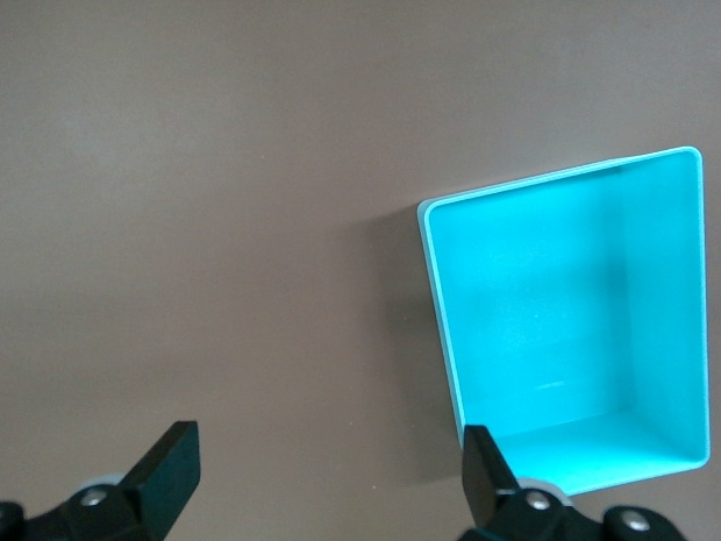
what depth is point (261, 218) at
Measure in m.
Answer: 0.472 metres or so.
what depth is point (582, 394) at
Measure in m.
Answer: 0.536 metres or so.
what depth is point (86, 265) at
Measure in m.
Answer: 0.475 metres or so.
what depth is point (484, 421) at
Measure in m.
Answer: 0.539 metres or so.
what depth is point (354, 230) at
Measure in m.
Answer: 0.480 metres or so.
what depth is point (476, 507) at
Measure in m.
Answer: 0.128 metres or so.
